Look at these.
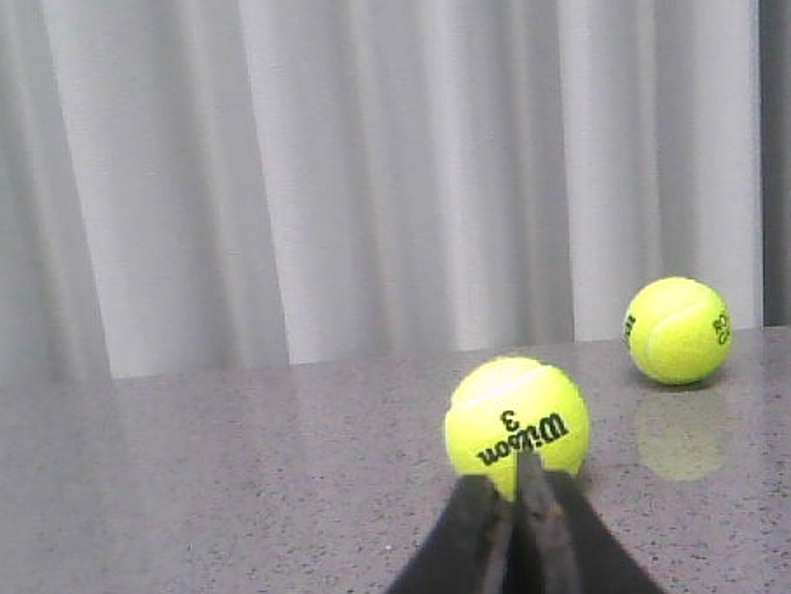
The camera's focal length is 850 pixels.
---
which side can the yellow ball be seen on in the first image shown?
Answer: Right.
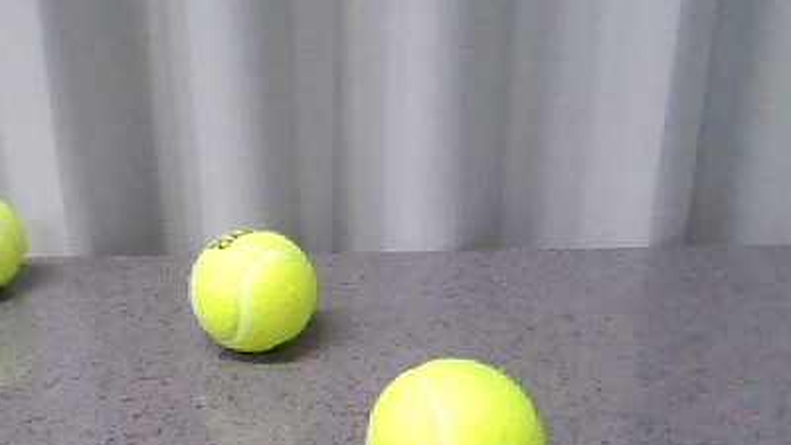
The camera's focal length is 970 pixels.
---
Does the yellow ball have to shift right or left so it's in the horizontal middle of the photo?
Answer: Right.
